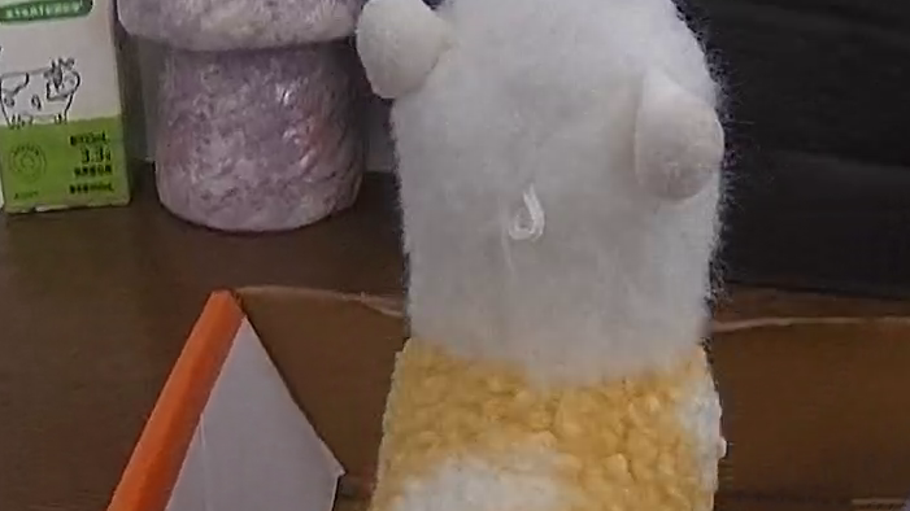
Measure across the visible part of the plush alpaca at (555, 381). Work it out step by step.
Physical size ≈ 4.8 cm
Edges: (391, 376), (714, 387)
Size in the image = √((714 - 391)² + (387 - 376)²) = 323 px
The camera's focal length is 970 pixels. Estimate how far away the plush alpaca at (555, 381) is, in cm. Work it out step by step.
Depth = focal length · physical size / size in the image = 970 · 4.8 / 323 = 14.4 cm
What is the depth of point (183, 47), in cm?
39.1
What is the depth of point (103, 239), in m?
0.44
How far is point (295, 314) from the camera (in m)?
0.26
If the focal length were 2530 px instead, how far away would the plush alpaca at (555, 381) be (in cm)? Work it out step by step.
Depth = focal length · physical size / size in the image = 2530 · 4.8 / 323 = 37.6 cm
